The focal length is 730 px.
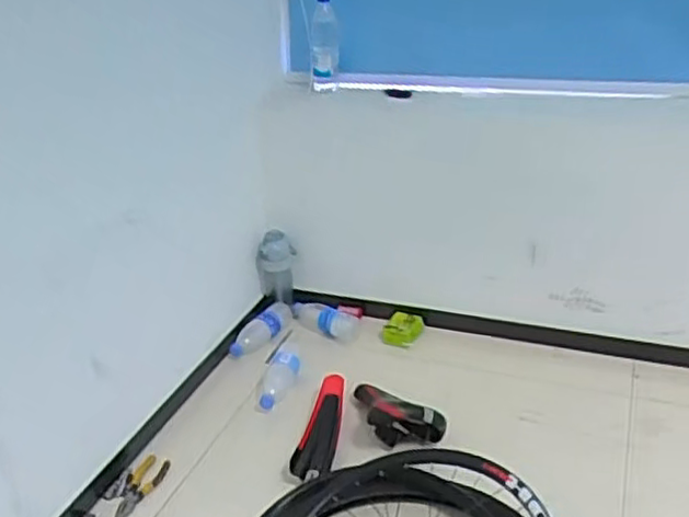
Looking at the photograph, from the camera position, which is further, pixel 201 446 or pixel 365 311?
pixel 365 311

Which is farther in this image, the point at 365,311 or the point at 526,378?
the point at 365,311

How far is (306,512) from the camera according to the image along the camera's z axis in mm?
1264

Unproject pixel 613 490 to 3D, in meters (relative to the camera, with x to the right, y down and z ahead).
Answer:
(0.536, 0.461, 1.446)

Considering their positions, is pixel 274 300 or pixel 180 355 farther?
pixel 274 300

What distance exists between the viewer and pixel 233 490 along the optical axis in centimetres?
141.9

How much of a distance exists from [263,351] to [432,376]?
0.415 metres

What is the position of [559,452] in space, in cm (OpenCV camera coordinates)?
(43.1, 39.1, 146.2)

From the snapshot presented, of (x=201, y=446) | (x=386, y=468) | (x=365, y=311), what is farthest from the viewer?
(x=365, y=311)

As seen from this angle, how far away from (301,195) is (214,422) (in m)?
0.578

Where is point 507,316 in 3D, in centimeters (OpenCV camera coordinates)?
(39.6, 14.0, 177.6)

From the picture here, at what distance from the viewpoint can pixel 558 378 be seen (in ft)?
5.229

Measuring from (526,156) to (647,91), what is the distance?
0.901 ft

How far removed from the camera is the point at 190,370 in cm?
167.3

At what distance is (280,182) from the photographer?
1.742 meters

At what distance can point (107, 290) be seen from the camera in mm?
1533

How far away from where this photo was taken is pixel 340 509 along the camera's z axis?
4.182 ft

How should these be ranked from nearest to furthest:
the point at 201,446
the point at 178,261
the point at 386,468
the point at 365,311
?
the point at 386,468 → the point at 201,446 → the point at 178,261 → the point at 365,311

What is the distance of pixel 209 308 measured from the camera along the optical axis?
173.6 cm

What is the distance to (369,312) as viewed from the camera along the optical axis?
187.1 centimetres

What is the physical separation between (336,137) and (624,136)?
609mm

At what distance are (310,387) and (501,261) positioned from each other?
0.546 m

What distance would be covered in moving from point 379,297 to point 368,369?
338 mm
